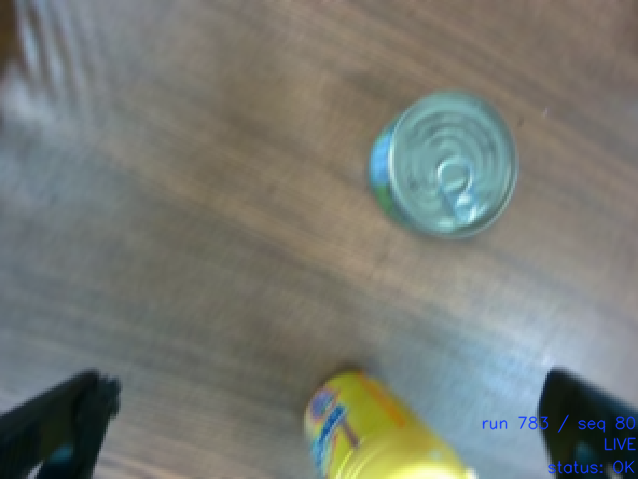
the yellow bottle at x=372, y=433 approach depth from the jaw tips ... 5.8 centimeters
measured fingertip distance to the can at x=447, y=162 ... 16.6 centimeters
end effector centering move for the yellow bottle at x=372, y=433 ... right: 2.1 centimeters, down: 8.3 centimeters
